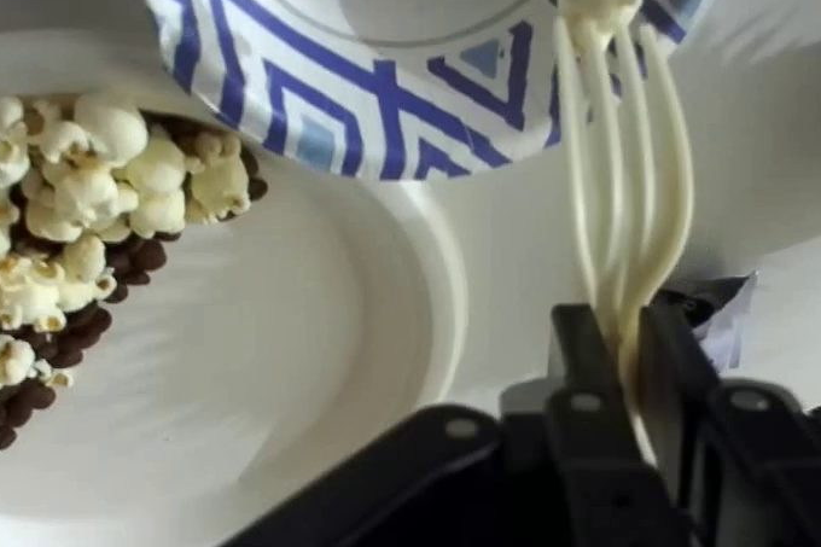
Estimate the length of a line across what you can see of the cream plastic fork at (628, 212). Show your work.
Actual size ≈ 2.3 cm
Edge pixels: (574, 219), (691, 205)
Apparent size = sqrt((691 - 574)^2 + (219 - 205)^2) = 118 px
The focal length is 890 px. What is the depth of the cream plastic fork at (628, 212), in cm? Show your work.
Depth = focal length * actual size / apparent size = 890 * 2.3 / 118 = 17.3 cm
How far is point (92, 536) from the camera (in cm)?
31.7
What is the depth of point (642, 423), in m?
0.16
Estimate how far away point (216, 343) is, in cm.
29.1
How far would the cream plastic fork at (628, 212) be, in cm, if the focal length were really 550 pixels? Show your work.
Depth = focal length * actual size / apparent size = 550 * 2.3 / 118 = 10.7 cm
